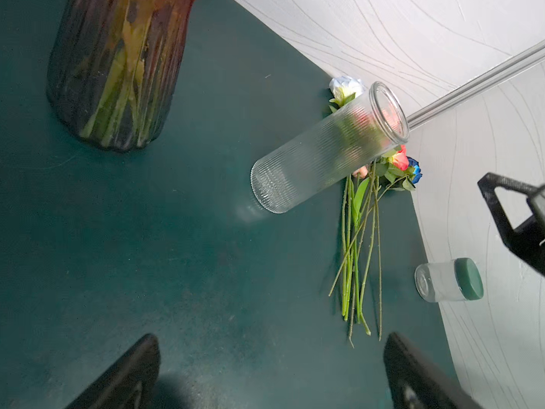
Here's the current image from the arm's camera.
1. Should the TCP slide left or right to align with the vase seen at (121,34)?
For the vase seen at (121,34), it's left.
2. How far forward must the end effector still travel before its fingertips draw level with the vase seen at (121,34)? A rough figure will do.
152mm ahead.
3. Estimate the vertical offset, in the gripper's own frame, from the end-effector axis to the vase seen at (121,34). A rough figure will do.
Nudge it 108mm up.
